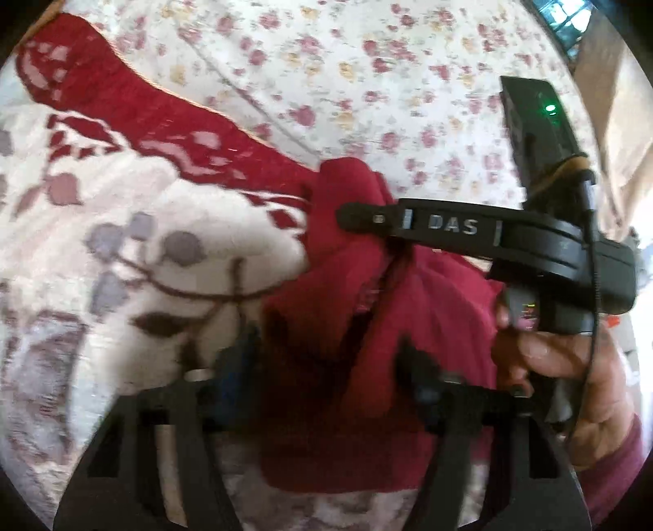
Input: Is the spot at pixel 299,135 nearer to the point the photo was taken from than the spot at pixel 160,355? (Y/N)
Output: N
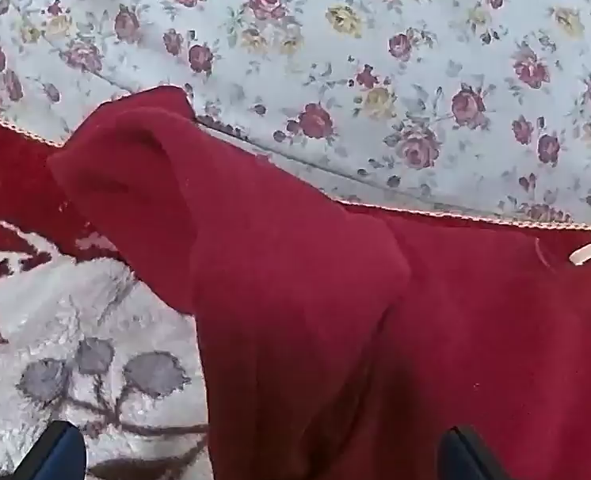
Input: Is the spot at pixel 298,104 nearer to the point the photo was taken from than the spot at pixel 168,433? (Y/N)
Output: N
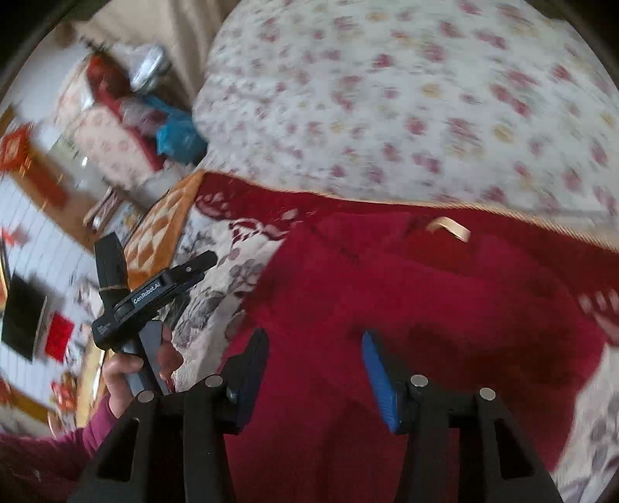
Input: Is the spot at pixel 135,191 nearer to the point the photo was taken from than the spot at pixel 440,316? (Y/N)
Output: N
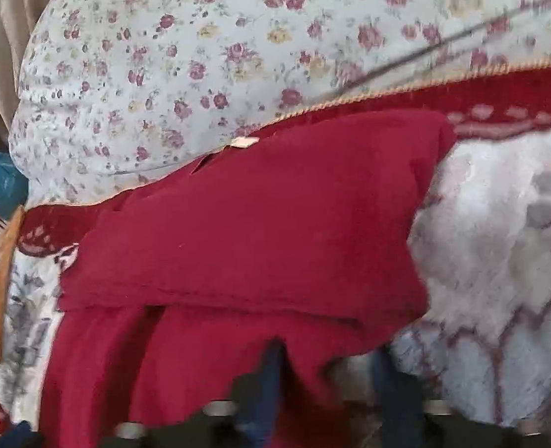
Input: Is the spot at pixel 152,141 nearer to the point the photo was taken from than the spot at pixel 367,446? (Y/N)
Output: N
